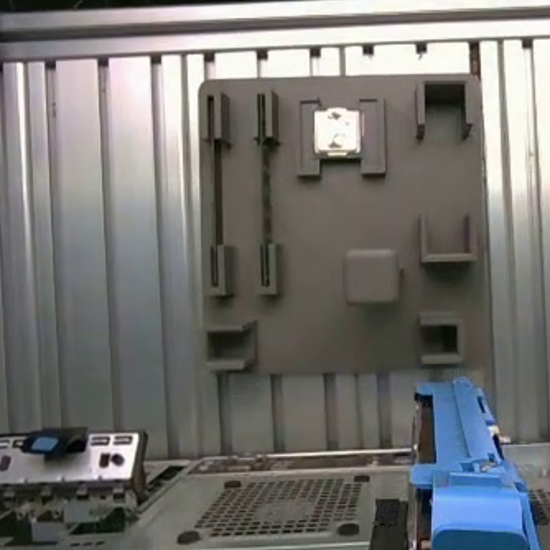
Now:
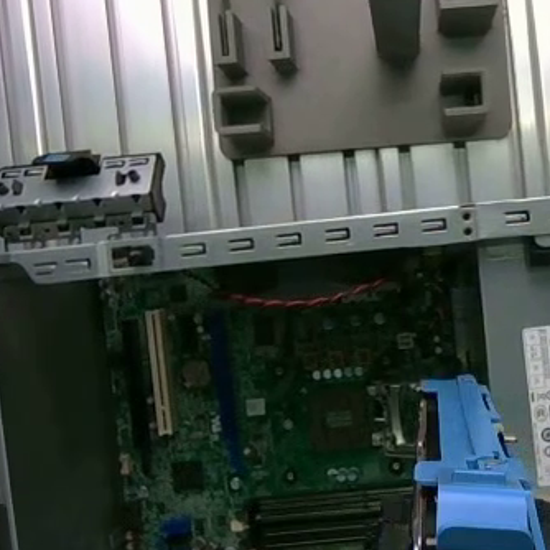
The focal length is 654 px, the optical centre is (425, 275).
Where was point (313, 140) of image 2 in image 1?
[296, 366]
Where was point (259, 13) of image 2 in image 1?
[249, 242]
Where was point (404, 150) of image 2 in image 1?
[382, 375]
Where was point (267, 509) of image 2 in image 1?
out of view
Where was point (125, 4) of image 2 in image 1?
[123, 218]
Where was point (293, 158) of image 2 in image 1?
[276, 377]
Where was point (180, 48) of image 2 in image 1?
[172, 263]
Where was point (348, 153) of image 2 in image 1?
[328, 375]
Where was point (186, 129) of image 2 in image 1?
[175, 343]
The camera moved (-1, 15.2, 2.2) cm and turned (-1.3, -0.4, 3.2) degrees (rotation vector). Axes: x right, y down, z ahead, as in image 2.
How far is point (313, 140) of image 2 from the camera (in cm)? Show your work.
In image 1: (296, 366)
Lens distortion: small
With the camera's turn undone = (296, 366) rotated by (1.3, 0.4, -3.2) degrees = (306, 358)
Parallax in y = 358 - 140 = 218 px
Pixels from centre = 358 - 275 = 83 px
Depth = (focal length * move down - pixels from centre * move ahead) / parallax = (654 * 15.2 - 83 * 2.2) / 218 = (9940.8 - 182.6) / 218 = 9758.2 / 218 = 44.8 cm
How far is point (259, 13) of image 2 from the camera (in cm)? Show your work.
In image 1: (249, 242)
Lens distortion: small
With the camera's turn undone = (249, 242) rotated by (1.3, 0.4, -3.2) degrees = (252, 237)
Parallax in y = 237 - 13 = 224 px
Pixels from centre = 237 - 275 = -38 px
Depth = (focal length * move down - pixels from centre * move ahead) / parallax = (654 * 15.2 - (-38) * 2.2) / 224 = (9940.8 - (-83.6)) / 224 = 10024.4 / 224 = 44.8 cm
